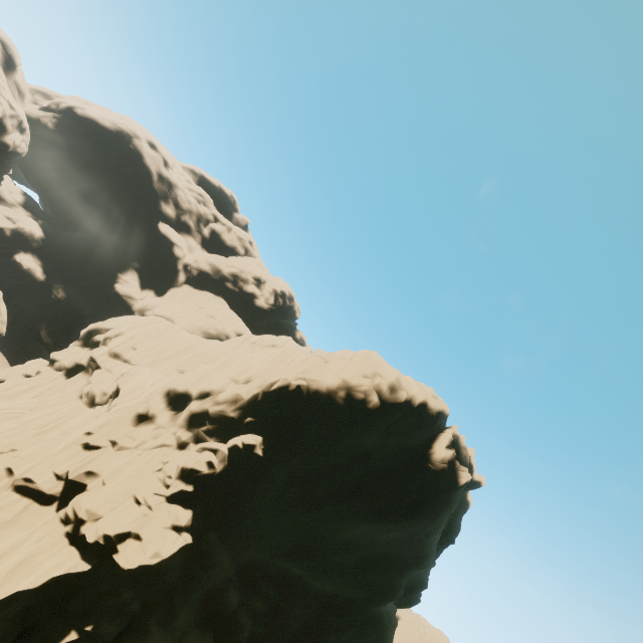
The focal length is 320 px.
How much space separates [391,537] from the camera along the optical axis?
73.6 ft

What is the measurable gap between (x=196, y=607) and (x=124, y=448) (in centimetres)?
992

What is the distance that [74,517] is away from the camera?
15.6 m

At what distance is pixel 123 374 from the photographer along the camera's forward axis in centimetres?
2734

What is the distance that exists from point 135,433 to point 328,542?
14995mm

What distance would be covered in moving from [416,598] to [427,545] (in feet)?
58.6

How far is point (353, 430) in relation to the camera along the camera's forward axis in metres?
21.6

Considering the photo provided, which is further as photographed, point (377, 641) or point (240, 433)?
point (377, 641)

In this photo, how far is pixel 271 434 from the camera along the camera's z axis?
19.3m

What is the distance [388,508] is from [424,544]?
23.9 ft

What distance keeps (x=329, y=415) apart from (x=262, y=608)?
12.7m

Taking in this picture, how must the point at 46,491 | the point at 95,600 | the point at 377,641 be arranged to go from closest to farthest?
the point at 95,600, the point at 46,491, the point at 377,641

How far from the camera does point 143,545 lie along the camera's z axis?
14984 mm

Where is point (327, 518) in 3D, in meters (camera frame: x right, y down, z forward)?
(0.36, 13.04, 21.23)

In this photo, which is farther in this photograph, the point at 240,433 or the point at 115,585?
the point at 240,433

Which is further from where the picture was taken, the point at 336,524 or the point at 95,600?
the point at 336,524

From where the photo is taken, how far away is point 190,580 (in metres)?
17.0

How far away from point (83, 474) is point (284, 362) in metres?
13.4

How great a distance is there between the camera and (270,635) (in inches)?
821

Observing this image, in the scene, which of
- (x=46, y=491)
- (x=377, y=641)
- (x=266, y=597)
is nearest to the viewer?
(x=46, y=491)

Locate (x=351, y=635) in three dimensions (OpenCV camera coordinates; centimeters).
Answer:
(231, 2443, 2502)

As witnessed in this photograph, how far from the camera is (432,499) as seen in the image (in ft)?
67.8

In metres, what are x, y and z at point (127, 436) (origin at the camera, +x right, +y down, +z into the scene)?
(-12.85, 7.60, 21.25)
